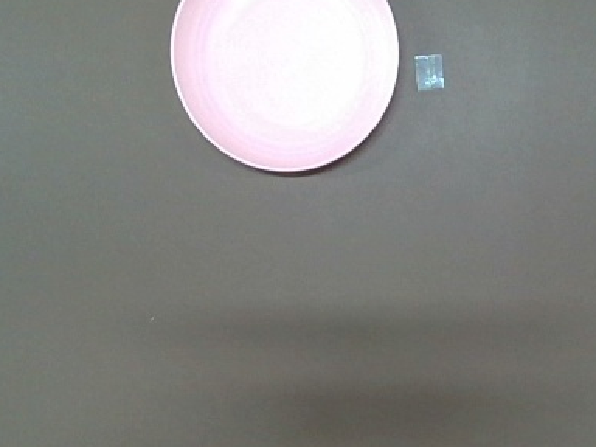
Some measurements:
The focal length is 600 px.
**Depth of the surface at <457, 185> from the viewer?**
Roughly 21.4 inches.

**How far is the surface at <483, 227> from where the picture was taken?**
Looks like 21.3 inches.

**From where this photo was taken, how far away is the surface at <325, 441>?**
Estimated at 22.8 inches.

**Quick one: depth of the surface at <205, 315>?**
About 23.2 inches from the camera.

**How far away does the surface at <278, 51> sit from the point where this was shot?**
Somewhere near 21.9 inches.

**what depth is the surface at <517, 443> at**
Roughly 21.6 inches from the viewpoint.

